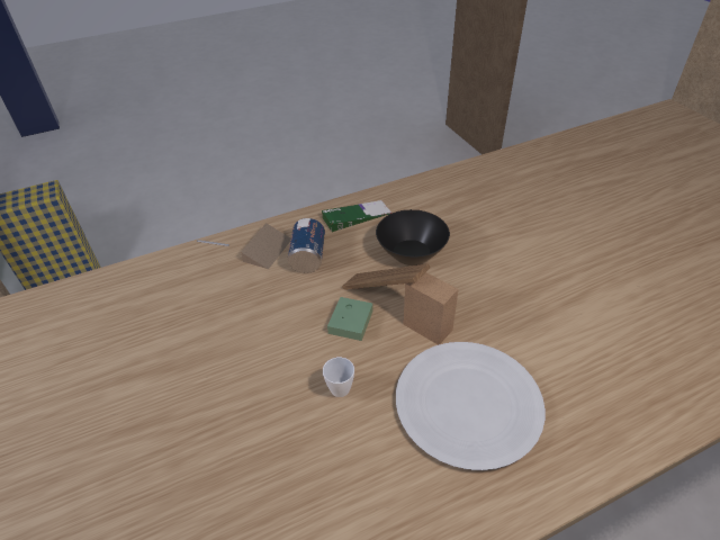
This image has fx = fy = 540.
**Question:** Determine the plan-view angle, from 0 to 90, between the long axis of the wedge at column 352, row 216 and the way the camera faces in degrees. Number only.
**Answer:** 67

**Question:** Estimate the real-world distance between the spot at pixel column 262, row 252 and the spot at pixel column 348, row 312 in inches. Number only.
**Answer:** 10.9

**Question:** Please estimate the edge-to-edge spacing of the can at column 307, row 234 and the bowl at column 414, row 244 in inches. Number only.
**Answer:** 4.7

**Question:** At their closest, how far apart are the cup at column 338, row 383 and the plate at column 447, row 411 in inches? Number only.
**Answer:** 3.1

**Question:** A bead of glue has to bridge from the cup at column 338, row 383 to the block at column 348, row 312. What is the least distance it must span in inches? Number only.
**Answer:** 3.6

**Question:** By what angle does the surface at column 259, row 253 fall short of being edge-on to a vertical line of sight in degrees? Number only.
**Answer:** 66

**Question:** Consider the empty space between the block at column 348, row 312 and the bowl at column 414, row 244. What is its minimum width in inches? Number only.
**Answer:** 4.7

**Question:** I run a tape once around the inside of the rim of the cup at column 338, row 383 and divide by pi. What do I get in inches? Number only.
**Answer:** 2.1

